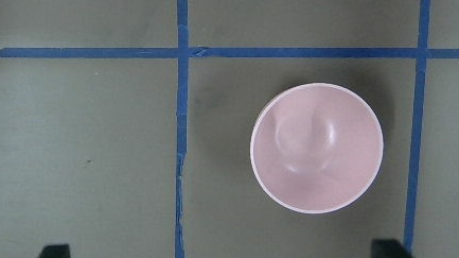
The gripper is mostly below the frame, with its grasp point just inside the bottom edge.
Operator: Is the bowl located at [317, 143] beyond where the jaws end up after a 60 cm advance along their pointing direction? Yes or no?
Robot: No
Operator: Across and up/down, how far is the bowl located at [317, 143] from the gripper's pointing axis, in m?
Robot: Right: 0.122 m, down: 0.045 m
